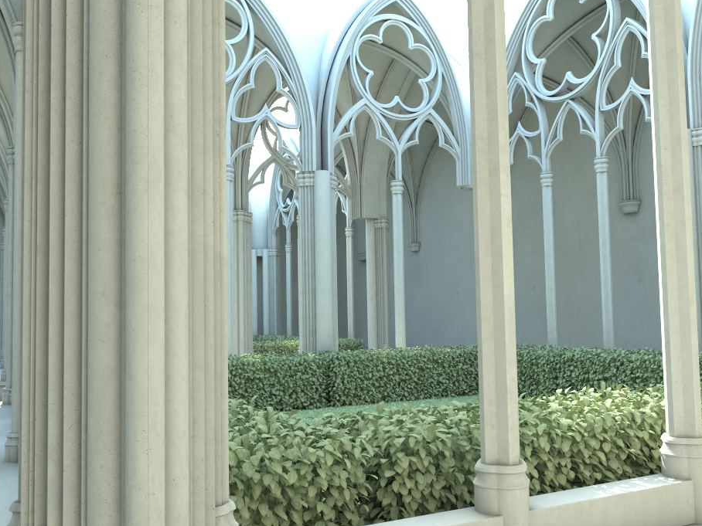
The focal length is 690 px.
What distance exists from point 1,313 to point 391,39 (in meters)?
14.7

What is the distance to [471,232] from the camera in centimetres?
2128

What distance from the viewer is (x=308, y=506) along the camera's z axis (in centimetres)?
323

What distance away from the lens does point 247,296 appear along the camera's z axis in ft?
53.0

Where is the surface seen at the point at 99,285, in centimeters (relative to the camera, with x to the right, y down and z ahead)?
(-82, 7, 223)

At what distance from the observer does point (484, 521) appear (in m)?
2.99

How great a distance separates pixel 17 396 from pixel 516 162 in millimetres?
16228

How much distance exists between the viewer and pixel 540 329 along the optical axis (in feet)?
60.6

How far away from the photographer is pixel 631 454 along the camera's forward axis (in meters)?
3.97

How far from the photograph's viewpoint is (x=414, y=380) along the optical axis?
11531 mm

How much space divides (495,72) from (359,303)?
80.9ft

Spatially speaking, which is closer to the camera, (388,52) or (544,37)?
(544,37)

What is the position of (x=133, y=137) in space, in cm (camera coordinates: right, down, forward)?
(-71, -41, 223)

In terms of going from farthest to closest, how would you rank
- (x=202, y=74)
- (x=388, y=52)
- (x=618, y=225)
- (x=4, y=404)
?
(x=618, y=225) → (x=388, y=52) → (x=4, y=404) → (x=202, y=74)

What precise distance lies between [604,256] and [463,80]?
5.40 m

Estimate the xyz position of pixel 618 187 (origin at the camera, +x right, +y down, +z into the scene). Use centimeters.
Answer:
(633, -179, 1628)

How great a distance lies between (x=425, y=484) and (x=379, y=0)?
37.2 feet

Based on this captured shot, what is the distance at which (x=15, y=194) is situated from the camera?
229 inches

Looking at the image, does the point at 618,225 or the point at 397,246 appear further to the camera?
the point at 618,225

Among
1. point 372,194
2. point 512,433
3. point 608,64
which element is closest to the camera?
point 512,433

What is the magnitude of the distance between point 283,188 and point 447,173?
20.4ft

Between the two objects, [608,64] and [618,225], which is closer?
[608,64]

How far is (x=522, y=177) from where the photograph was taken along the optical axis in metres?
19.3
